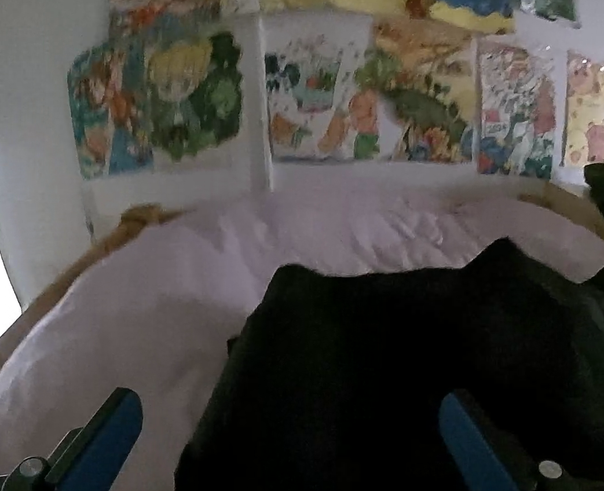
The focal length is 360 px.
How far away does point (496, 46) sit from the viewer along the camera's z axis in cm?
71.2

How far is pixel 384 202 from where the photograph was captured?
2.619ft

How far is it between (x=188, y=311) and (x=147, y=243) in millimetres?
217

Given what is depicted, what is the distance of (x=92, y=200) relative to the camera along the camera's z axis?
878mm

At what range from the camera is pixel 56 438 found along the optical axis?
0.196m

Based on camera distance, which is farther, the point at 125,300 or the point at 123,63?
the point at 123,63

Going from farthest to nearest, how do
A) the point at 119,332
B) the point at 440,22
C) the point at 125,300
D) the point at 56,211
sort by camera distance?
the point at 56,211 > the point at 440,22 > the point at 125,300 > the point at 119,332

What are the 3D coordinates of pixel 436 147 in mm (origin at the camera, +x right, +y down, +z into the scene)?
(336, -252, 827)

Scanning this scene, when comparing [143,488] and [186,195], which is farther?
[186,195]

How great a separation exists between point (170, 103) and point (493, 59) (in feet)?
2.674

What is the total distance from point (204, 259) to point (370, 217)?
363 mm

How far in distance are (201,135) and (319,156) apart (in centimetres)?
28.8

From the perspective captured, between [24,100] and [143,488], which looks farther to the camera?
[24,100]

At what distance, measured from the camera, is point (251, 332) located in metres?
0.238

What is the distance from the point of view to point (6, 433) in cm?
18.3

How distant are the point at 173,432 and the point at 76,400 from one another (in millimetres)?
93

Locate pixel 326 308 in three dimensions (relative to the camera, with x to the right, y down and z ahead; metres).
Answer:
(0.018, 0.047, 0.260)

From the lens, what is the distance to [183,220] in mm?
649

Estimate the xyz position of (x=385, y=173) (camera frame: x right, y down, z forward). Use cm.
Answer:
(20.5, -17.9, 85.4)

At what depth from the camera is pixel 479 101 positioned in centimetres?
77.3

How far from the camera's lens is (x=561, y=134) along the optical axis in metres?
0.786

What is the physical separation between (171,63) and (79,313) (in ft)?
2.140

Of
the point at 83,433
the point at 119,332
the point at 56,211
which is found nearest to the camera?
the point at 83,433
